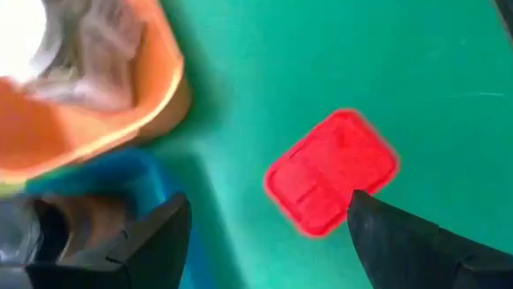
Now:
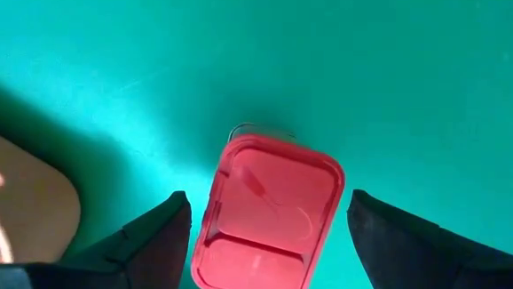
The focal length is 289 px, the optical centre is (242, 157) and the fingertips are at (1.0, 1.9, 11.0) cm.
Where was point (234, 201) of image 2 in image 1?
[320, 145]
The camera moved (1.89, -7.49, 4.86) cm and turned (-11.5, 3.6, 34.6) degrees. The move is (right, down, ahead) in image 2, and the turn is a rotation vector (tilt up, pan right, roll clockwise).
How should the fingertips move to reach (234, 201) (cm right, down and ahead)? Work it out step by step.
In image 1: (320, 145)
Lens distortion: small
Corrected for the turn = (320, 145) rotated by (11.5, -3.6, -34.6) degrees = (266, 51)
Disparity in y = 51 − 201 = -150 px
Pixels from centre = 51 − 157 = -106 px
Depth = (focal length × move down − pixels from centre × move ahead) ÷ disparity = (289 × (-7.49) − (-106) × 4.86) ÷ (-150) = (-2164.61 − (-515.16)) ÷ (-150) = -1649.45 ÷ (-150) = 11.0 cm
Right of the camera = (x − centre x) × depth ÷ focal length = (234 − 242) × 11.0 ÷ 289 = -0.3 cm
Down from the camera = (y − centre y) × depth ÷ focal length = (201 − 157) × 11.0 ÷ 289 = 1.7 cm
From the fingertips = (right, down, depth) − fingertips = (-0.3, 1.7, 11.0) − (1.0, 1.9, 11.0) = (-1.3, -0.2, 0.0) cm
Would the fingertips close on that exact spot? yes
